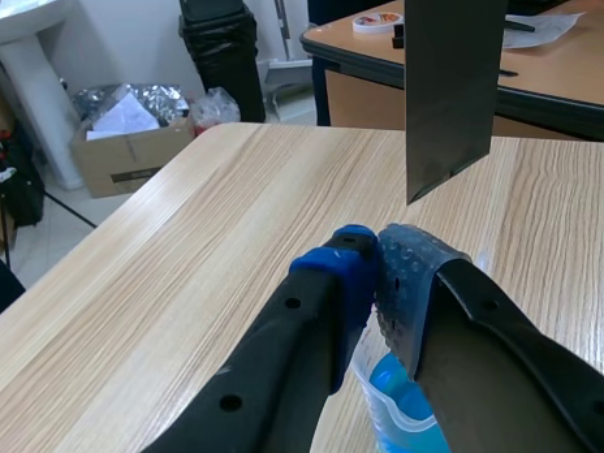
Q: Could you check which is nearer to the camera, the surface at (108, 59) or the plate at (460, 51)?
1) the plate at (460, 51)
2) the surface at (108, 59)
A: 1
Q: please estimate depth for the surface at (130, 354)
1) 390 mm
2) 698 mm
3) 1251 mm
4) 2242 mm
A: 1
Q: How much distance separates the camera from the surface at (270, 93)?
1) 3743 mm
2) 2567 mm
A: 2
